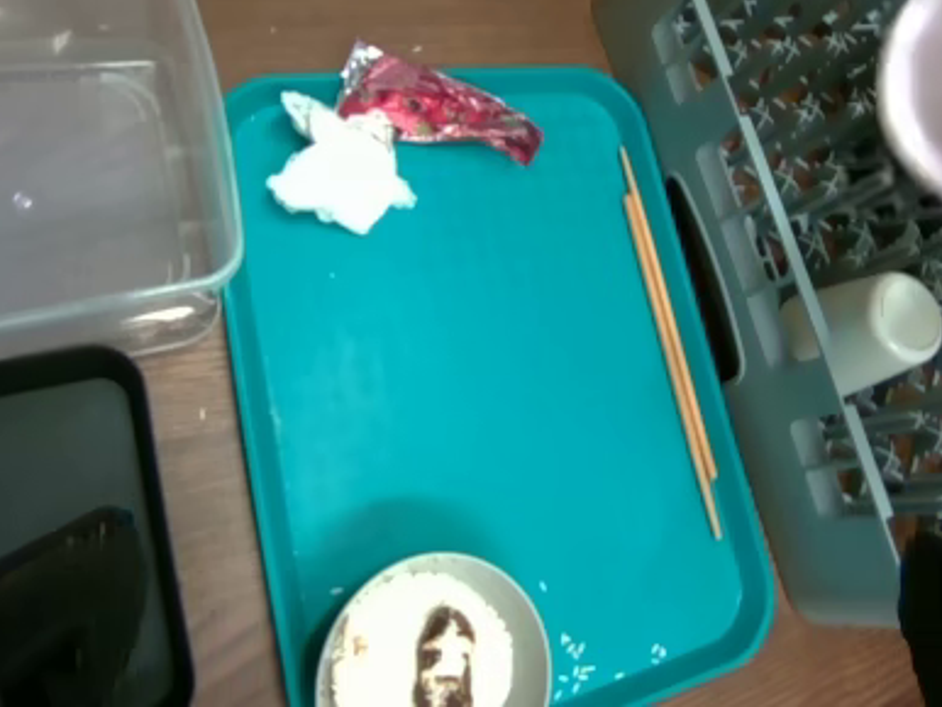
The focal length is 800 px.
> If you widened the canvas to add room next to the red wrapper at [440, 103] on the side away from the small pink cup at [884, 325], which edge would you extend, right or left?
left
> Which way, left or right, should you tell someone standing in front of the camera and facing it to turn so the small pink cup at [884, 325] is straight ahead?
left
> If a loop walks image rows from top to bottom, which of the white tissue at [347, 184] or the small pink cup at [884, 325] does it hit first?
the white tissue
